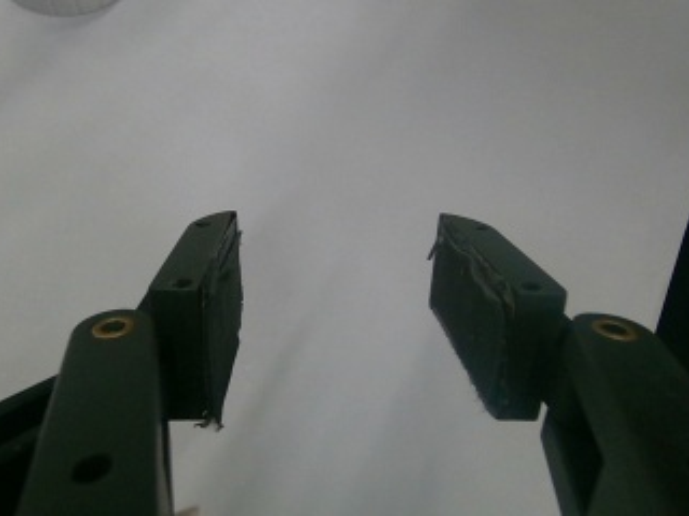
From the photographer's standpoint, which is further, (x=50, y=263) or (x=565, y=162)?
(x=565, y=162)

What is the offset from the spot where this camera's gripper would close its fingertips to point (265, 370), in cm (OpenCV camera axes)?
(-2.5, 4.5, 5.8)

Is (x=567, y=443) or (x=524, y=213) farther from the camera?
(x=524, y=213)

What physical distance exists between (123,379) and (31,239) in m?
0.134

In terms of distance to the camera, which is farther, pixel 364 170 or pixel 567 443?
pixel 364 170

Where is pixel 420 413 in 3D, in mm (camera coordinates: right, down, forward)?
(28, 57, 173)

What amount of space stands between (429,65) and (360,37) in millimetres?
37

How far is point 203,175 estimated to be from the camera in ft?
0.618

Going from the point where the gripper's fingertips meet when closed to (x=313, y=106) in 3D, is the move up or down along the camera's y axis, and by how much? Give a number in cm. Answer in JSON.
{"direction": "up", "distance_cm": 6.5}

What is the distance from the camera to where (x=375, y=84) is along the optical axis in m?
0.225

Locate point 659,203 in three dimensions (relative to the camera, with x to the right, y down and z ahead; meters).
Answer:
(0.151, -0.026, 0.236)

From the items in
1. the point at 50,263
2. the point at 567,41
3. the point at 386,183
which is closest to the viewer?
the point at 50,263

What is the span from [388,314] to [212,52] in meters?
0.144

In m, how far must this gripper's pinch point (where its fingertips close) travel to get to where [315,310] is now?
0.075

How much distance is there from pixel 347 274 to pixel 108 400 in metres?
0.132

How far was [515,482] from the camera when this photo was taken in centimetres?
17.2

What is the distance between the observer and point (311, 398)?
6.55 inches

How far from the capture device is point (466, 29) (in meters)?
0.251

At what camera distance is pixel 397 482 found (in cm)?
16.3

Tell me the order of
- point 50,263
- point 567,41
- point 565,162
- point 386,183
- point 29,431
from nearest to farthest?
point 29,431 → point 50,263 → point 386,183 → point 565,162 → point 567,41

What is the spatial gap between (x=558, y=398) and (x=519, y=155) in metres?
0.173

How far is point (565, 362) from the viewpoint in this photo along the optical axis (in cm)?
7.6

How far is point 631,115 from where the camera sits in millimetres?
254

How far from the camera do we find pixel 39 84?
187 millimetres

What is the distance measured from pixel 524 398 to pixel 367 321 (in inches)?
3.97

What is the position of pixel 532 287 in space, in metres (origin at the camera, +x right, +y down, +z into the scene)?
(0.032, 0.005, 0.082)

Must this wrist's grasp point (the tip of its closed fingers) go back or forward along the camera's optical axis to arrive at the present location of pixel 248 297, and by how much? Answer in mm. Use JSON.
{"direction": "forward", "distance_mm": 67}
